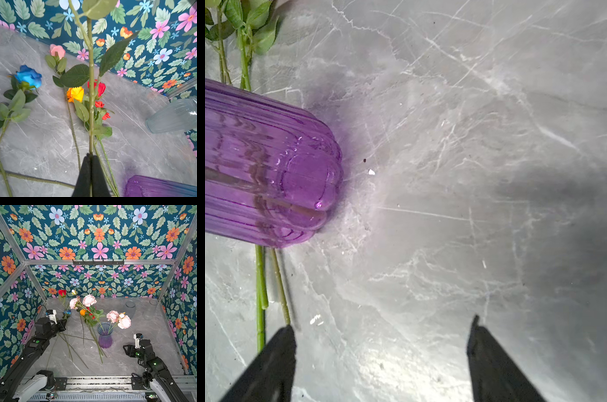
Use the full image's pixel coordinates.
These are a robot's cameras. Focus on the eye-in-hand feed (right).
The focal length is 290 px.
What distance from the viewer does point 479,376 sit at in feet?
0.293

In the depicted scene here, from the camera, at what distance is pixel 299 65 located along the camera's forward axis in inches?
11.22

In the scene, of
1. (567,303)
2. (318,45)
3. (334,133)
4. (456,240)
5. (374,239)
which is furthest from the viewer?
(318,45)

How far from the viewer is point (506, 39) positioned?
0.185 meters

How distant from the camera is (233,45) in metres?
0.365

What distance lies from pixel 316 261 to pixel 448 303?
11.1 centimetres

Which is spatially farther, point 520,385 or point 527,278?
point 527,278

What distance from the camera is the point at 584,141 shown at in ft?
0.521

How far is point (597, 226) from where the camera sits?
5.98 inches

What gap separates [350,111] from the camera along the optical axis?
241 mm

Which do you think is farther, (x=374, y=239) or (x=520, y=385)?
(x=374, y=239)

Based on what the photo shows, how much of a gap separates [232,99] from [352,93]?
0.101 metres

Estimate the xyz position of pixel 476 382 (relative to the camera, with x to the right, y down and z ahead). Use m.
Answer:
(0.020, 0.049, 0.093)

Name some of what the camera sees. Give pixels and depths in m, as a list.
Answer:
- vase (213,165): 0.164 m

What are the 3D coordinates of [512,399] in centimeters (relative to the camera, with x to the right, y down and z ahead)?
(2.3, 4.1, 7.1)

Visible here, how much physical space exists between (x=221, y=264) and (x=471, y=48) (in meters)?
0.305

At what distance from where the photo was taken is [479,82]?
0.190 meters

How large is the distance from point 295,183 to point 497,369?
0.160 m
